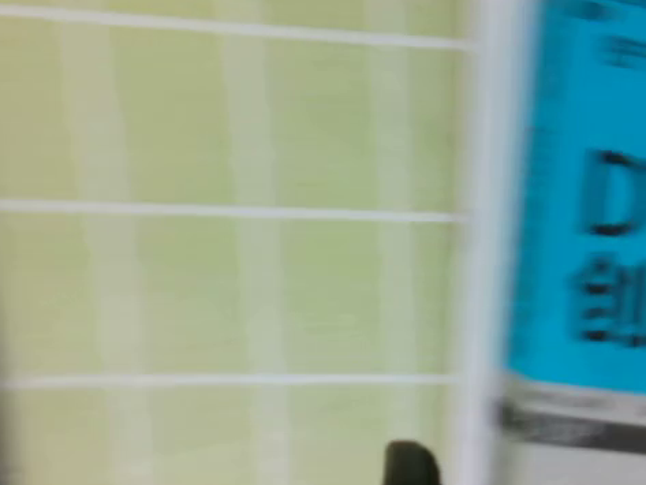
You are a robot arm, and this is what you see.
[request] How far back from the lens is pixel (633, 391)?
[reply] 24.1 cm
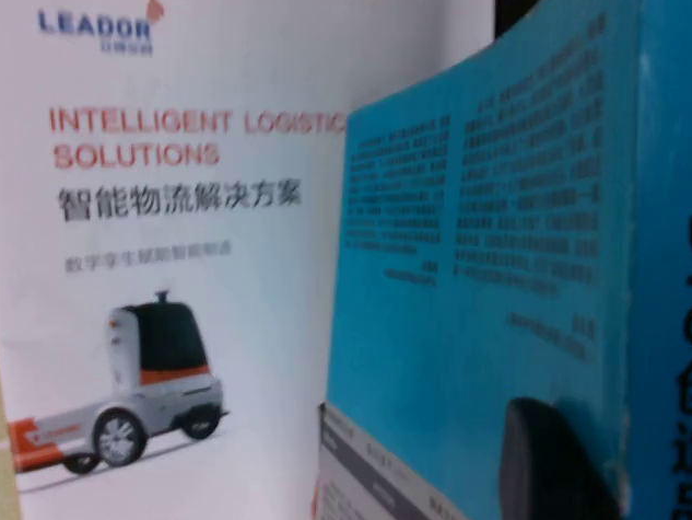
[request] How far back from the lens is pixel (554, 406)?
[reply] 11.0 cm
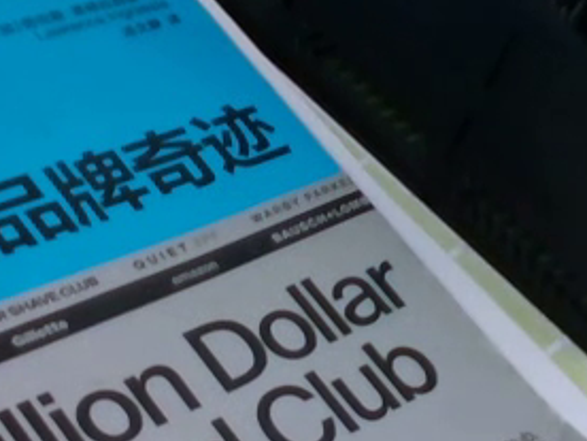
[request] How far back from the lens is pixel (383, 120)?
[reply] 45.8 cm
